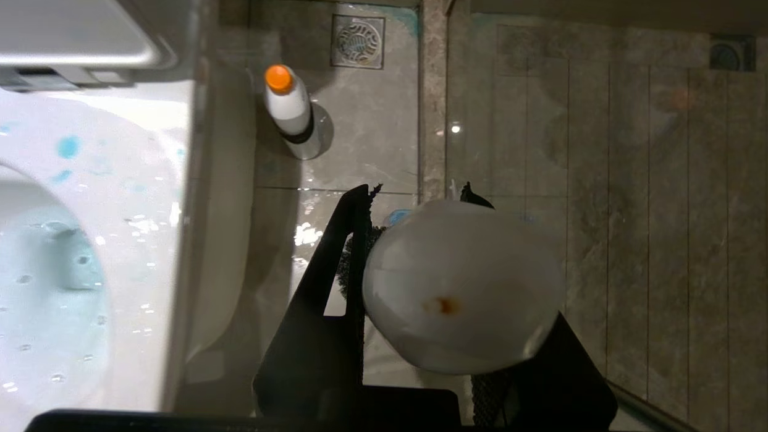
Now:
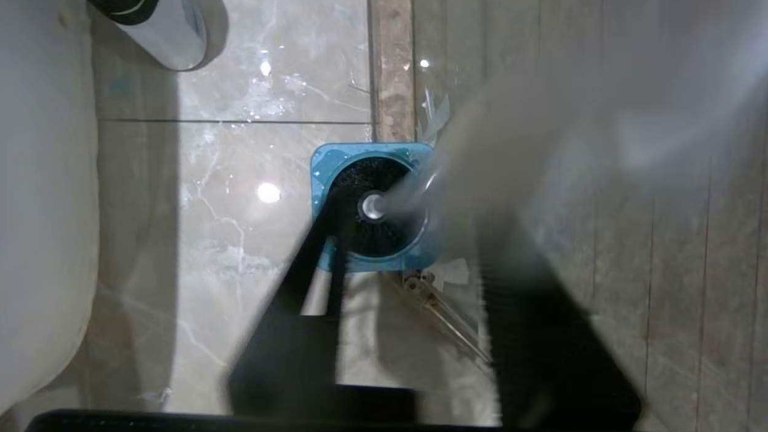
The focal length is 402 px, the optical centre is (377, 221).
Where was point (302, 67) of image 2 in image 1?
[376, 158]
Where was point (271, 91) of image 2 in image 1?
[357, 172]
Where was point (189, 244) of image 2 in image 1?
[300, 264]
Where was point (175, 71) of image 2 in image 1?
[301, 159]
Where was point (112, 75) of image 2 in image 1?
[265, 160]
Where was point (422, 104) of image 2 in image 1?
[450, 187]
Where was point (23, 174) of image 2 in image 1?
[233, 217]
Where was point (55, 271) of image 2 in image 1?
[233, 273]
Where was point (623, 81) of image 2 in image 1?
[583, 172]
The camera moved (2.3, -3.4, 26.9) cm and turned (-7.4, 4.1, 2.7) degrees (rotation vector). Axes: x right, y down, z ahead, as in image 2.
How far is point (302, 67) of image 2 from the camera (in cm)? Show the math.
Match in image 1: (376, 158)
Lens distortion: small
Without the rotation = (376, 158) rotated by (7.4, -4.1, -2.7) degrees = (342, 104)
Shift in x = 342 - 302 = 40 px
Pixels from centre = 342 - 377 = -35 px
Depth = (focal length * move right - pixels from centre * move ahead) / shift = (402 * 2.3 - (-35) * 26.9) / 40 = (924.6 - (-941.5)) / 40 = 1866.1 / 40 = 46.7 cm
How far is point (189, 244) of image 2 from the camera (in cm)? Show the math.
Match in image 1: (300, 264)
Lens distortion: small
Without the rotation = (300, 264) rotated by (7.4, -4.1, -2.7) degrees = (271, 216)
Shift in x = 271 - 189 = 82 px
Pixels from centre = 271 - 377 = -106 px
Depth = (focal length * move right - pixels from centre * move ahead) / shift = (402 * 2.3 - (-106) * 26.9) / 82 = (924.6 - (-2851.4)) / 82 = 3776 / 82 = 46.0 cm
